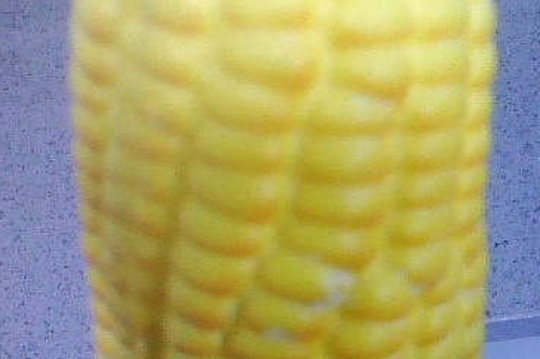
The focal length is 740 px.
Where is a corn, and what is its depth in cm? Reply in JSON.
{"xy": [282, 74], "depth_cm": 7.2}
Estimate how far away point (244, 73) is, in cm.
7.2
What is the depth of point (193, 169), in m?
0.08
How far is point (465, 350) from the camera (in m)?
0.09
